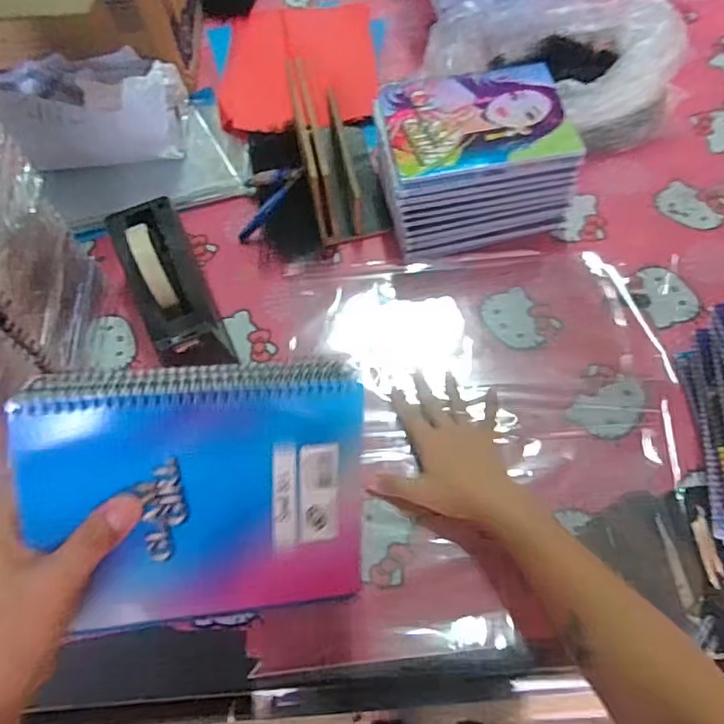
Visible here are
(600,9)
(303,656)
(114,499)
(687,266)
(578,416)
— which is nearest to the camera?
(114,499)

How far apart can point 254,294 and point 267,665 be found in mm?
398

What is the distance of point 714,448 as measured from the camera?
558mm

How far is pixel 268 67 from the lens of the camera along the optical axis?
2.972 feet

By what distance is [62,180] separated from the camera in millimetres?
759

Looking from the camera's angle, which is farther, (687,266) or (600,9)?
(600,9)

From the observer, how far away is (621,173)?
0.767 m

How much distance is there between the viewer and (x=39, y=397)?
1.034 feet

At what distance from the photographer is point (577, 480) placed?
0.590 meters

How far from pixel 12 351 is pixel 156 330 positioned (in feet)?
0.463

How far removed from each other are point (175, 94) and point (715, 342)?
0.711 meters

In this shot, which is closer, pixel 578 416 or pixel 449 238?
pixel 578 416

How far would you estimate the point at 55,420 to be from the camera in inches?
12.60

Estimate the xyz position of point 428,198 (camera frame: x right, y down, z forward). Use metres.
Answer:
(0.072, -0.177, 0.646)

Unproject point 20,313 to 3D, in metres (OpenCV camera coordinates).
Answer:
(-0.306, -0.044, 0.534)

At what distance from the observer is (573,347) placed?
65.3 cm

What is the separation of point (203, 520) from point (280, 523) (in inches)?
1.84

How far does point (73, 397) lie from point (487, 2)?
80.0 cm

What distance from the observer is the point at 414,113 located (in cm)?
67.8

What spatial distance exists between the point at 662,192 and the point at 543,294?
0.740 feet

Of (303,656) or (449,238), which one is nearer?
(303,656)

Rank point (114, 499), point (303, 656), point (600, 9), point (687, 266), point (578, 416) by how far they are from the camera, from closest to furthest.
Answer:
point (114, 499) → point (303, 656) → point (578, 416) → point (687, 266) → point (600, 9)

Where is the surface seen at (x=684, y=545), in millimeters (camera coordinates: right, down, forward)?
(298, 169, 552)
